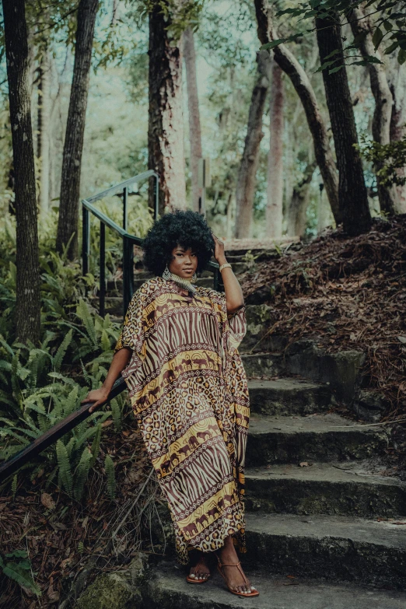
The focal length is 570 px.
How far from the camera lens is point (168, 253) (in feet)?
10.2

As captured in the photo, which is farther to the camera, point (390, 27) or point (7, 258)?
point (7, 258)

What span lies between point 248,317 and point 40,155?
6454mm

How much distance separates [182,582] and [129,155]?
2481 cm

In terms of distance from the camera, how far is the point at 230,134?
1906cm

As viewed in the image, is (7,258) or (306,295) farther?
(7,258)

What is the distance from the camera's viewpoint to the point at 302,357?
14.6 feet

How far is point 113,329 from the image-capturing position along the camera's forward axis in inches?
193

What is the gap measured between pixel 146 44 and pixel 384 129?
10764 mm

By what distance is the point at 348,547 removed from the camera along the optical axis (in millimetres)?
2805

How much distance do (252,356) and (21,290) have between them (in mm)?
1929

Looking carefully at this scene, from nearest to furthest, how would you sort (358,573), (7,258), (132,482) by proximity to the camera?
(358,573) < (132,482) < (7,258)

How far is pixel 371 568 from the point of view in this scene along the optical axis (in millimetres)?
2766

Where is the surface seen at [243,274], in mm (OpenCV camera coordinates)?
(428, -316, 6051)

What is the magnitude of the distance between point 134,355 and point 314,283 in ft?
9.03

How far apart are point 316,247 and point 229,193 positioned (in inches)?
636

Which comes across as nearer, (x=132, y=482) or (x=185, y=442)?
(x=185, y=442)

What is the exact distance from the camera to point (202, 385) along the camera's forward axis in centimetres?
292

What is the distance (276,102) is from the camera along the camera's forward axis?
12836 mm

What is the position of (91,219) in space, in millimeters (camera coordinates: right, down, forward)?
(-1528, -1161, 7758)

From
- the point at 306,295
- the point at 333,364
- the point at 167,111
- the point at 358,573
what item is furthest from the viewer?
the point at 167,111

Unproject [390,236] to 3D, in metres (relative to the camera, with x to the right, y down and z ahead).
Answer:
(1.80, -0.65, 5.42)

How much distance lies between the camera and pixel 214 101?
18.5 meters
